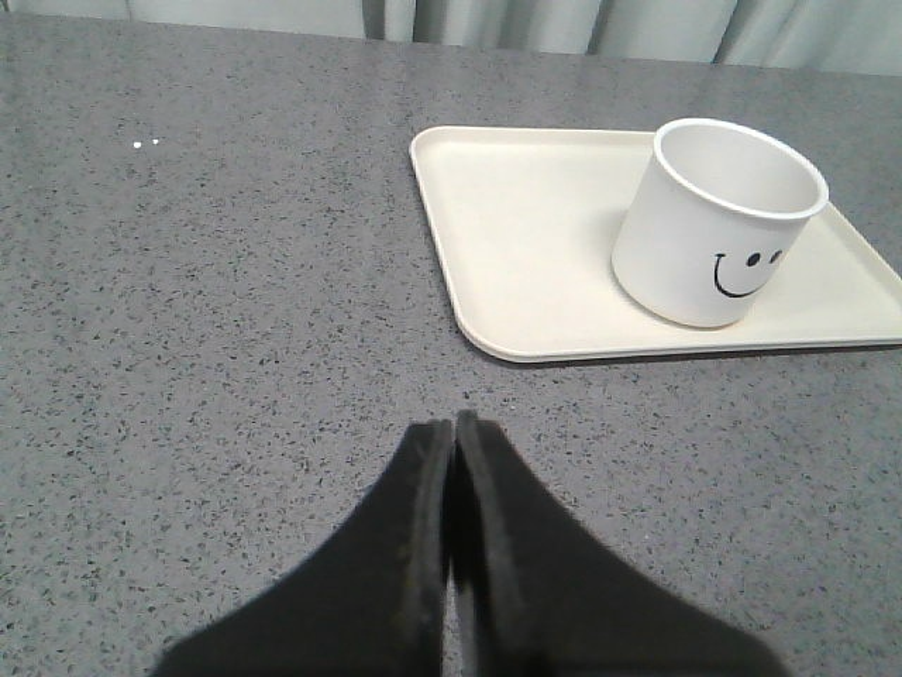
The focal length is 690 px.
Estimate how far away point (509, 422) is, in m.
0.336
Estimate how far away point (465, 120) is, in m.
0.537
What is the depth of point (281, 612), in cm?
6.4
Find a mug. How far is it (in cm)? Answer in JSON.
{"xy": [718, 224], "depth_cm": 34.4}
